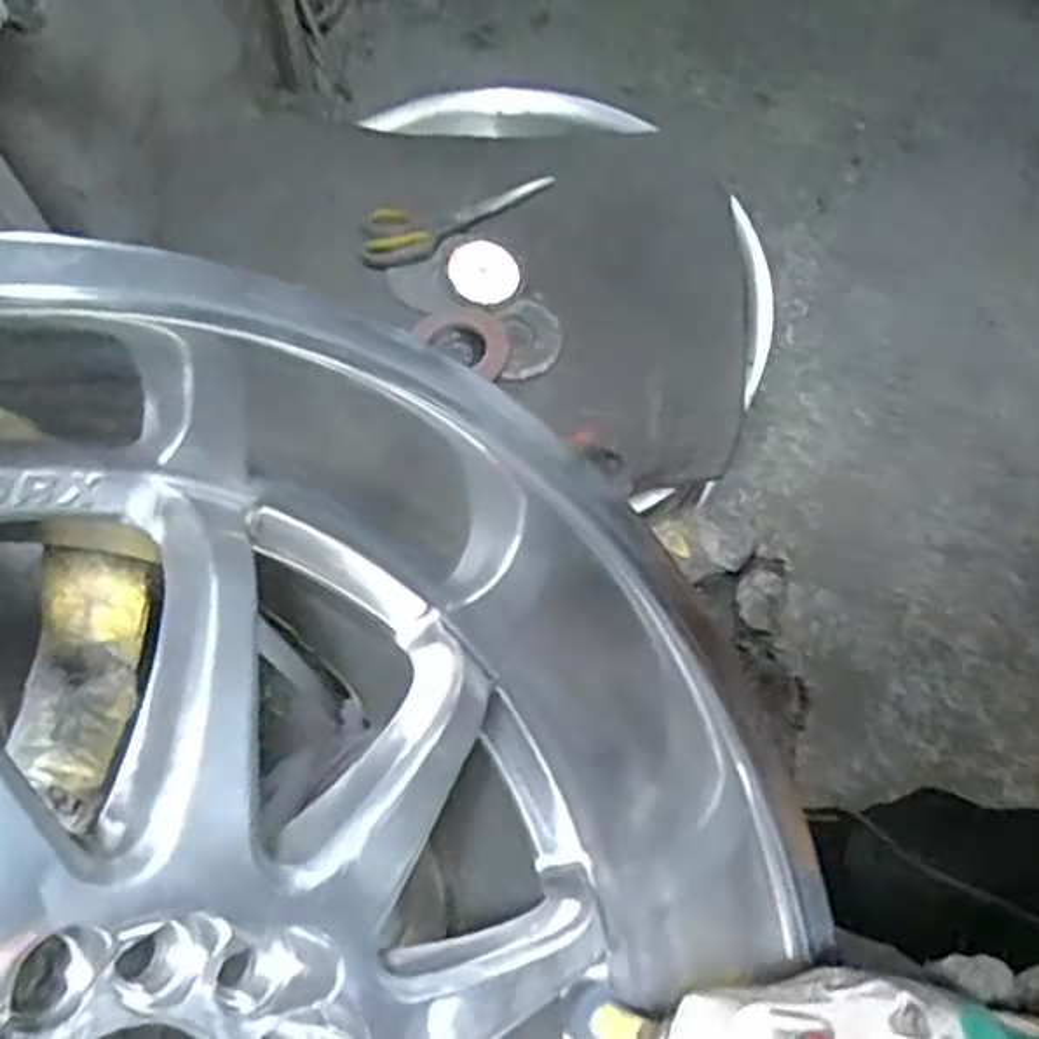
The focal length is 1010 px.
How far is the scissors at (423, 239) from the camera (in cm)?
97.1
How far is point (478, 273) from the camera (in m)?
0.954
